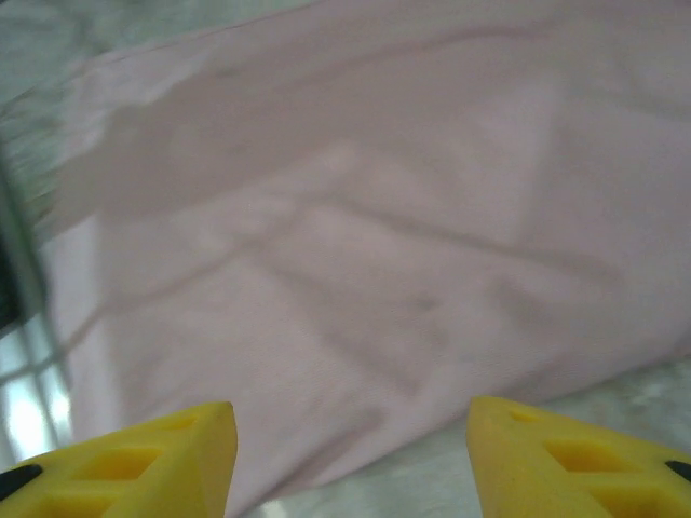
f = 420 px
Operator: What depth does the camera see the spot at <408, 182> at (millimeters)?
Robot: Depth: 275 millimeters.
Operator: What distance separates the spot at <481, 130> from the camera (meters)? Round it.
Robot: It's about 0.28 meters away.
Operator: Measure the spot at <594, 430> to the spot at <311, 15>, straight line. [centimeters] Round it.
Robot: My estimate is 37 centimeters.
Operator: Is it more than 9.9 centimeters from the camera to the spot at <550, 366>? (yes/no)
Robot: Yes
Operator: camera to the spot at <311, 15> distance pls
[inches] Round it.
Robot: Maybe 14 inches.
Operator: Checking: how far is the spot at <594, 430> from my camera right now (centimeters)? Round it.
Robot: Somewhere near 7 centimeters.
